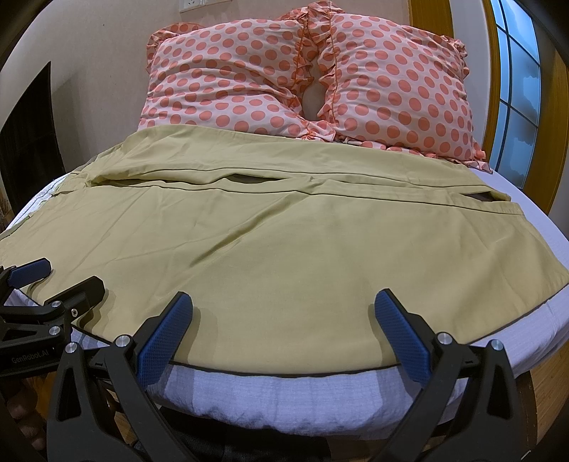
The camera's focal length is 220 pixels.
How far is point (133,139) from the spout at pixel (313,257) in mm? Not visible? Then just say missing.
missing

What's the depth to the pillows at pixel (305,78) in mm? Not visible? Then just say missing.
353mm

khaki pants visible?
Yes

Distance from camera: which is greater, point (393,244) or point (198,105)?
Point (198,105)

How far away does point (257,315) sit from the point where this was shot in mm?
100mm

